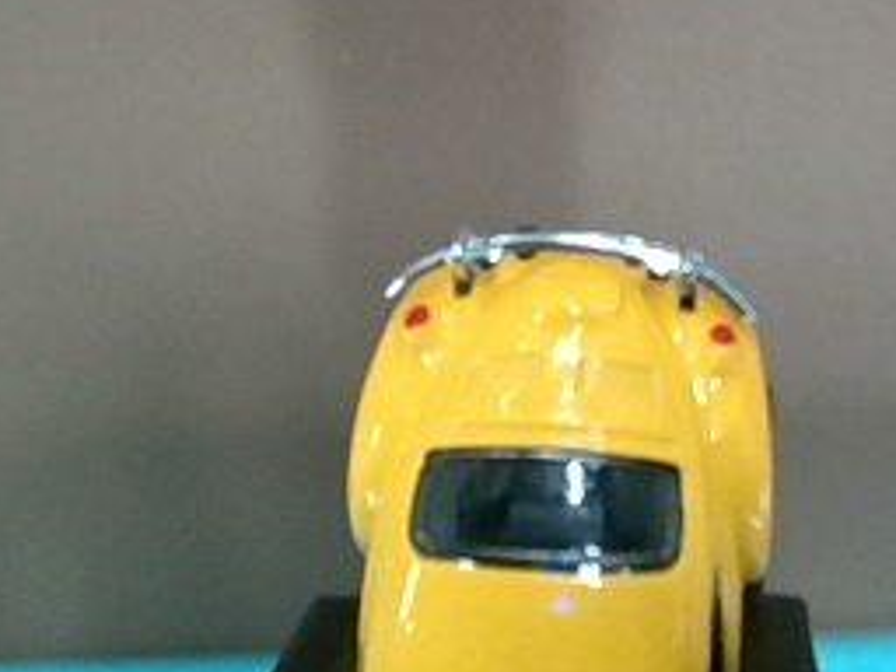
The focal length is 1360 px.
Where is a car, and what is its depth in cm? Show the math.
Location: (561, 456)
Opposite edges: (358, 624), (740, 624)
Span in the image = 740 − 358 = 382 px
Real span ≈ 3.8 cm
Distance = focal length × real span / span in the image = 1360 × 3.8 / 382 = 13.5 cm
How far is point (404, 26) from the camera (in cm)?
27.8
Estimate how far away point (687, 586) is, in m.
0.131
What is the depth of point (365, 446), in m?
0.146
